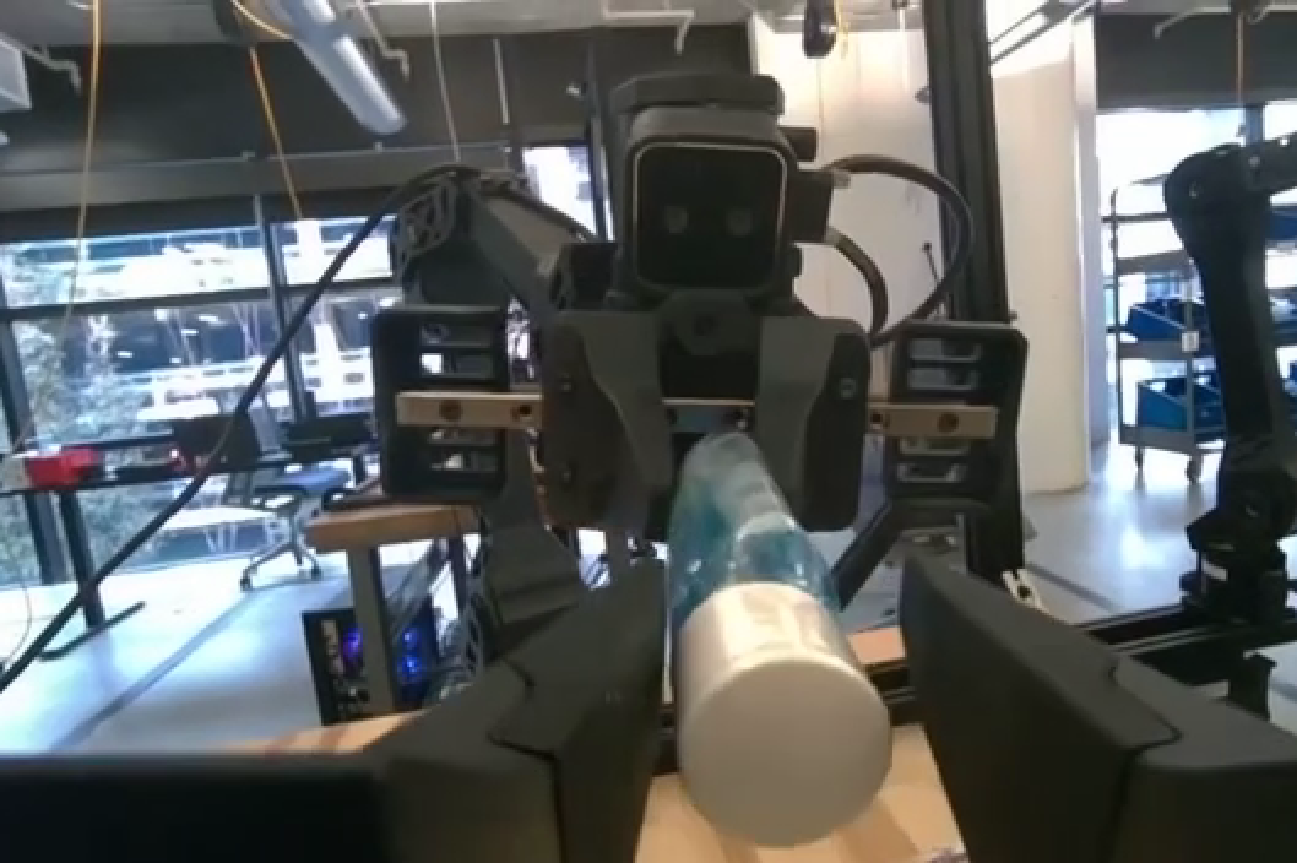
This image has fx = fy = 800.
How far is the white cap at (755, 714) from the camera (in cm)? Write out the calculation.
Physical size ≈ 2.2 cm
Edge pixels: (677, 714), (886, 714)
Size in the image = 886 − 677 = 209 px
Depth = focal length × physical size ÷ size in the image = 800 × 2.2 ÷ 209 = 8.4 cm
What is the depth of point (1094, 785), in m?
0.062
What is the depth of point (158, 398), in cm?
405.8
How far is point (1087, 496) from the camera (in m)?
4.299
